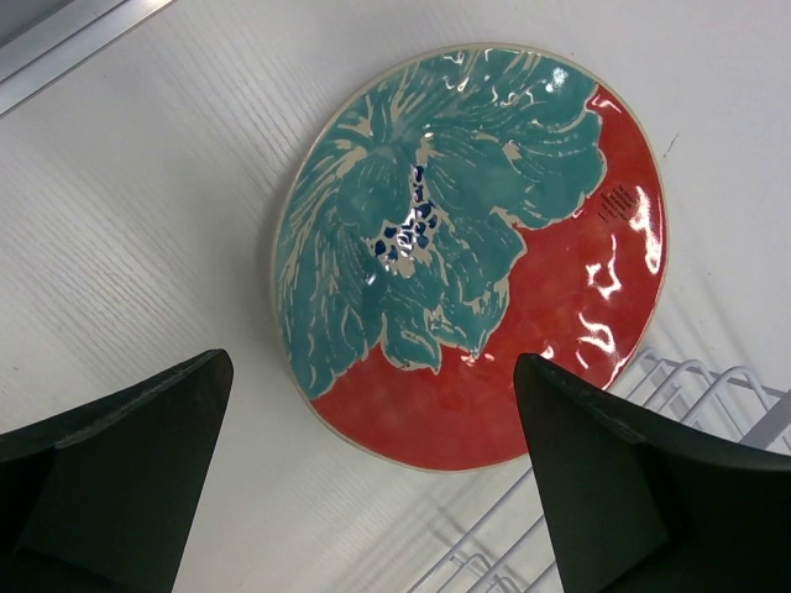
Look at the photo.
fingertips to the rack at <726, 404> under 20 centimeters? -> No
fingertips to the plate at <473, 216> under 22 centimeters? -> Yes
